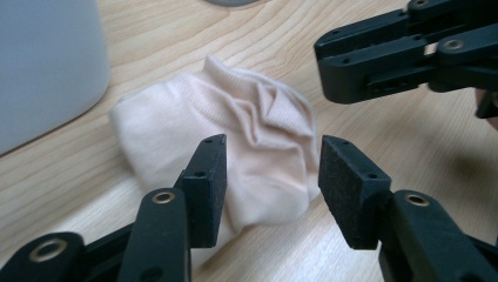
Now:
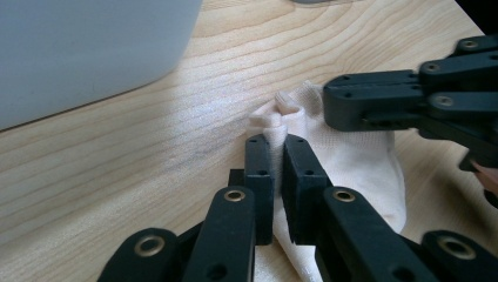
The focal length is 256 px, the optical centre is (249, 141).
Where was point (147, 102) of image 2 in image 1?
[80, 133]
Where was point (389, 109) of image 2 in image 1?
moved
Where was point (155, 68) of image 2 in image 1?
[77, 101]
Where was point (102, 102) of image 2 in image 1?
[36, 142]
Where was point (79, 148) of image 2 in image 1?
[15, 188]
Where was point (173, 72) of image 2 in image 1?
[105, 100]
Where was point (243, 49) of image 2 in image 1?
[176, 64]
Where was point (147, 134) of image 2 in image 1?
[82, 162]
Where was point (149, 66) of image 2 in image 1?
[68, 101]
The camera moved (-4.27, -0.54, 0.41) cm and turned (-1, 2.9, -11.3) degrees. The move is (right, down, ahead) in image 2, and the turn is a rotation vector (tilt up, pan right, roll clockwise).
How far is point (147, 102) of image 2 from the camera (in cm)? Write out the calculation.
Match in image 1: (80, 133)
Lens distortion: small
Corrected for the turn = (80, 133) rotated by (1, -2.9, 11.3) degrees = (66, 93)
Parallax in x = 66 - 147 = -81 px
Pixels from centre = 66 - 249 = -183 px
Depth = (focal length * move right - pixels from centre * move ahead) / parallax = (256 * (-4.27) - (-183) * 0.41) / (-81) = (-1093.12 - (-75.03)) / (-81) = -1018.09 / (-81) = 12.6 cm
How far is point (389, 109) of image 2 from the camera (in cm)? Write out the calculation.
Match in image 1: it moved, so can't triangulate
Estimated depth ≈ 11.3 cm
